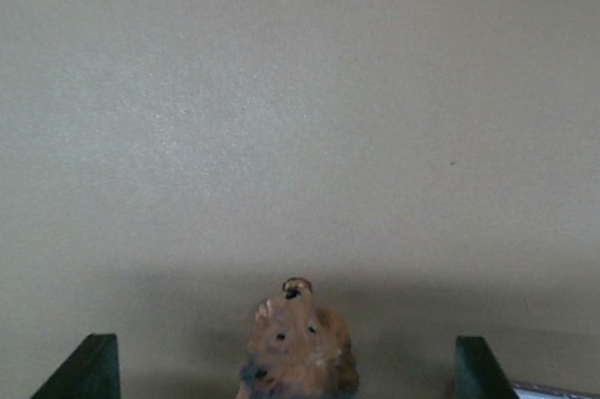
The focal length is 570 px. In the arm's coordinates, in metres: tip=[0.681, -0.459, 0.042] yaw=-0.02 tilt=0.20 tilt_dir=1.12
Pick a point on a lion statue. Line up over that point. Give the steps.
Lion statue: pixel (289, 398)
Spot straight below the gripper: (288, 348)
Error right in the picture ≈ 0.000 m
Error up in the picture ≈ -0.011 m
Picture right, in the arm's axes = (cos(yaw), sin(yaw)) = (cos(-0.02), sin(-0.02)) = (1.000, -0.020)
Picture up, in the arm's axes = (-sin(yaw), cos(yaw)) = (0.020, 1.000)
Move = error right × picture right + error up × picture up = 0.000 × (1.000, -0.020) + (-0.011) × (0.020, 1.000) = (0.000, -0.011) m
Goal = tip + move = (0.681, -0.459) + (0.000, -0.011) = (0.681, -0.470) m
Distance to move = √(0.000² + (-0.011)²) = 0.011 m
Already lined up (within 0.02 m)? 0.011 < 0.02, so yes
